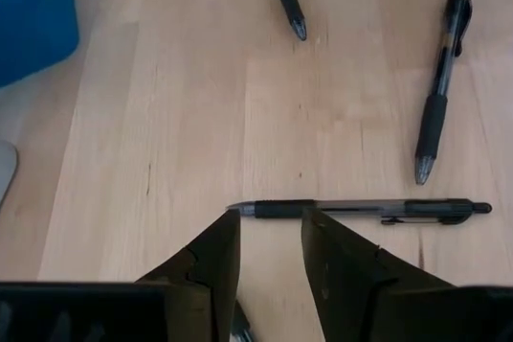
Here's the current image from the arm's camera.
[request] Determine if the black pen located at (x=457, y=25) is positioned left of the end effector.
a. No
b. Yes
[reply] a. No
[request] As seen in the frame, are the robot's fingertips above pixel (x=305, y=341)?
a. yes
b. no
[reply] a. yes
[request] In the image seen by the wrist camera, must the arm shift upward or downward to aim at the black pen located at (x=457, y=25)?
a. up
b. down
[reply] a. up
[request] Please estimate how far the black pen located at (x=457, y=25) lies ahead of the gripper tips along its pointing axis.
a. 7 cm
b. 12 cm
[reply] b. 12 cm
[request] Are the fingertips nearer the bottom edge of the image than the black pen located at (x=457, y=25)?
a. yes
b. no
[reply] a. yes
